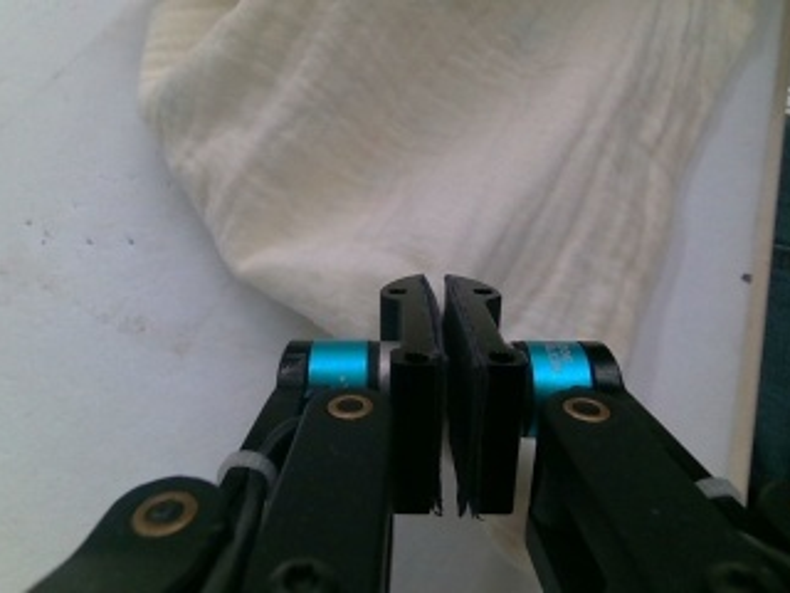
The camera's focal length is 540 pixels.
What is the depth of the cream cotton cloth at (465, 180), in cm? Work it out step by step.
Real size ≈ 16.1 cm
Edge pixels: (178, 180), (680, 180)
Size in pixels = 680 − 178 = 502 px
Depth = focal length × real size / size in pixels = 540 × 16.1 / 502 = 17.3 cm
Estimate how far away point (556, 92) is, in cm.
18.7
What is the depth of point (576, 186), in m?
0.17
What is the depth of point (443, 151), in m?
0.18
